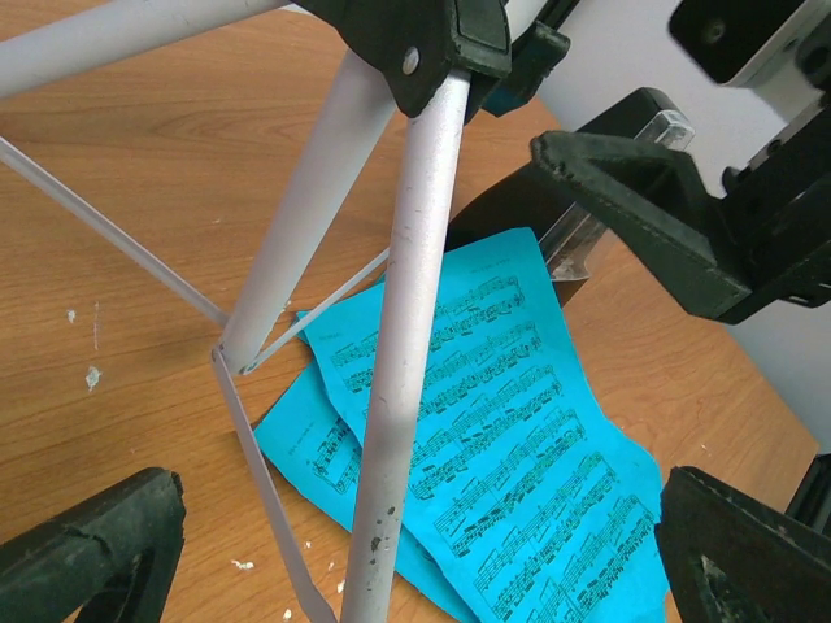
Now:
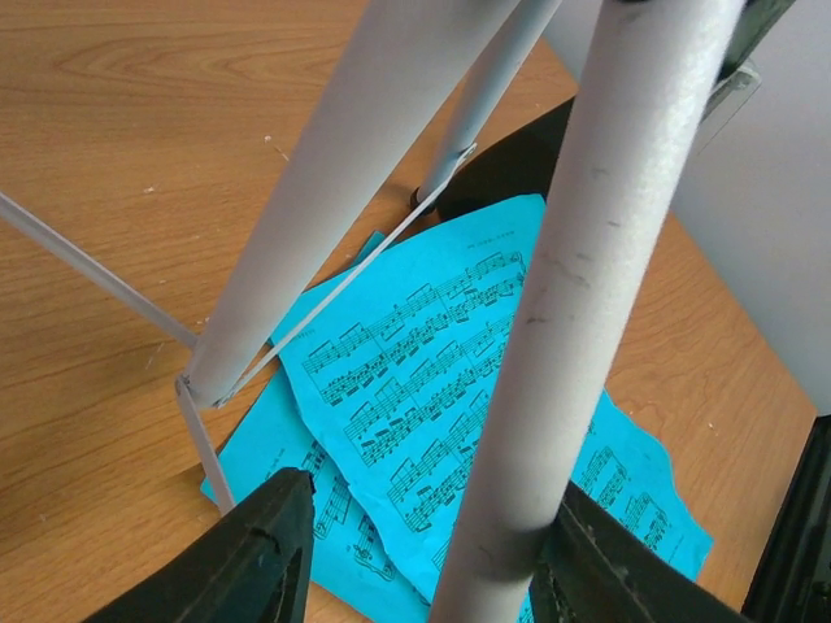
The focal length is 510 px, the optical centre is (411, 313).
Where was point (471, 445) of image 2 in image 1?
[472, 437]
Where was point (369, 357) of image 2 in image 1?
hidden
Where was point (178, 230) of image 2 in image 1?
[237, 252]
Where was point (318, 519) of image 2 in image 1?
[338, 479]
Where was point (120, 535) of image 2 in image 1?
[186, 471]
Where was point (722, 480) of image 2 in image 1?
hidden
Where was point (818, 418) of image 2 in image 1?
[821, 455]
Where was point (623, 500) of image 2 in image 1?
[612, 498]
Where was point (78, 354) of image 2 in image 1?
[161, 337]
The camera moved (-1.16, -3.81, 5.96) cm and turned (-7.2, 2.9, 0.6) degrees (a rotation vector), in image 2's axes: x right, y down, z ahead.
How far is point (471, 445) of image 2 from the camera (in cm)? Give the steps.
Match in image 1: (472, 437)
Lens distortion: small
Without the rotation = (472, 437) rotated by (7.2, -2.9, -0.6) degrees = (446, 370)
Shift in y = 370 - 445 = -75 px
Pixels from centre = 370 - 313 = 57 px
Depth = (focal length · move down - pixels from centre · move ahead) / shift = (510 · (-3.81) - 57 · 5.96) / (-75) = (-1943.1 - 339.72) / (-75) = -2282.82 / (-75) = 30.4 cm
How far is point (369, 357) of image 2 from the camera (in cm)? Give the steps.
Match in image 1: hidden, so can't triangulate
Estimated depth ≈ 29.2 cm
